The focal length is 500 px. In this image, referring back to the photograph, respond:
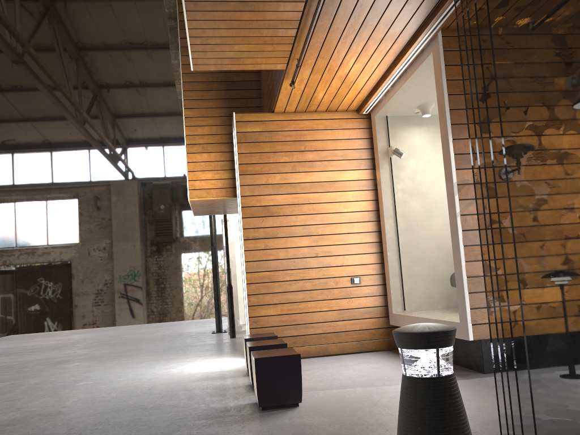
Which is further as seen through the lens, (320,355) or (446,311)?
(320,355)

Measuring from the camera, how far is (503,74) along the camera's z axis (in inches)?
70.2

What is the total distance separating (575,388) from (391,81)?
14.2 feet

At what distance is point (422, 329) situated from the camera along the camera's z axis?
6.77 feet

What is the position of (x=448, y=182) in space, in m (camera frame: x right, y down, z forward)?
(1.40, -0.53, 4.43)

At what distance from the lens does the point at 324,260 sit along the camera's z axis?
6.21 meters

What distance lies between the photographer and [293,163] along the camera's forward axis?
20.6 ft

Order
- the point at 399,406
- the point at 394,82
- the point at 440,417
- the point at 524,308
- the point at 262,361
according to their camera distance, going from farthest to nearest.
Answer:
the point at 394,82 → the point at 262,361 → the point at 399,406 → the point at 440,417 → the point at 524,308

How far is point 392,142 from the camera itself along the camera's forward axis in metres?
6.28

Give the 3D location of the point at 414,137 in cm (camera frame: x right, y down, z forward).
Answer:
(158, -133, 633)

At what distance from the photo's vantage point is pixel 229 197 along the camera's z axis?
731cm

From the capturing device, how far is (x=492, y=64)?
6.12 feet

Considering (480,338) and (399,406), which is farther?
(480,338)

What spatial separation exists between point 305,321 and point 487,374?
233cm

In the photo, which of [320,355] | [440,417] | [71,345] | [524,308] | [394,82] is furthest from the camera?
[71,345]

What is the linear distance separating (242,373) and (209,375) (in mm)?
363

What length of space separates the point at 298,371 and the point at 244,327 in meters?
6.55

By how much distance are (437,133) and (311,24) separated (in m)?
2.90

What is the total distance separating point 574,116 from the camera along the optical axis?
5.92 feet

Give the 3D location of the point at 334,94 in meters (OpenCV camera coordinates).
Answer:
(0.52, -1.72, 5.84)

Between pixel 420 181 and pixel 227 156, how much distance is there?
2.81 meters

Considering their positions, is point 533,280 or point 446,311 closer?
point 533,280

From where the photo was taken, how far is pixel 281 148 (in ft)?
20.5
